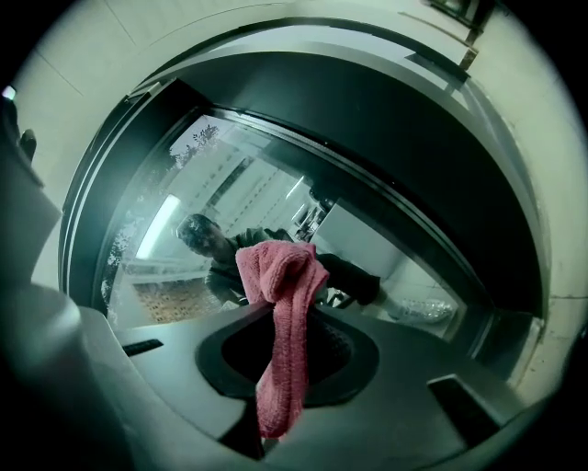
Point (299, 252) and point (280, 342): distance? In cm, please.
About 6.4 cm.
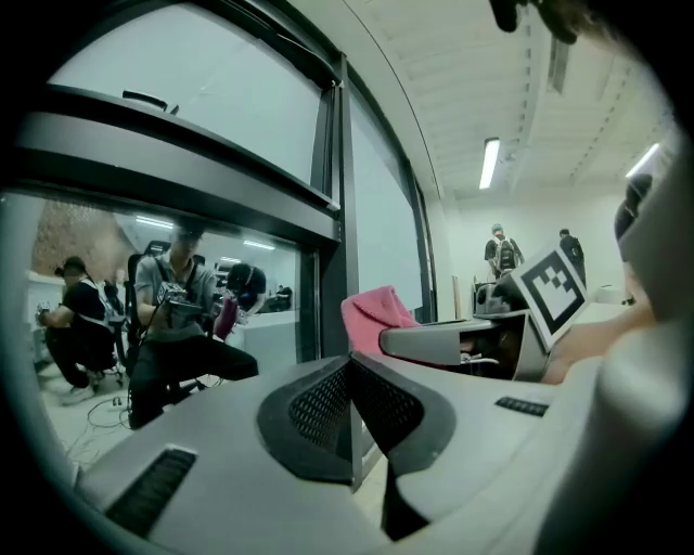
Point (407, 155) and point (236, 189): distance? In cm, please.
About 261.5 cm.
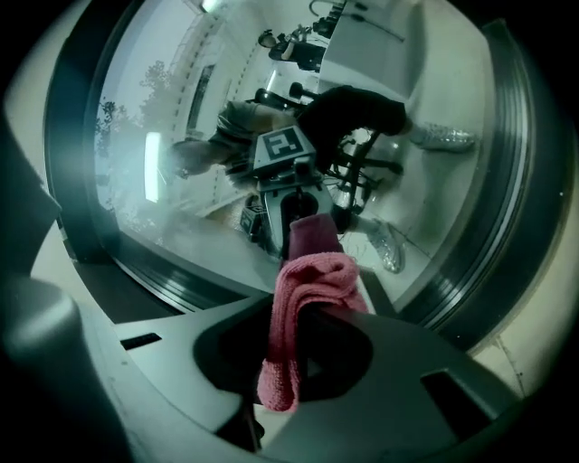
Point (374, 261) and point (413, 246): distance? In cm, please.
About 21.9 cm.
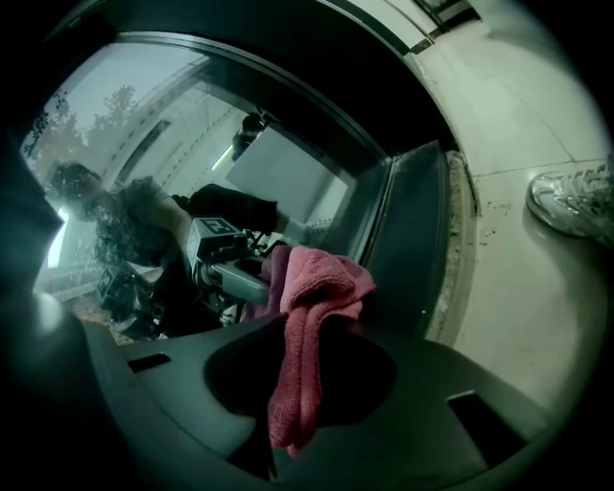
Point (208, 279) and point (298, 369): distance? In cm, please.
About 17.0 cm.
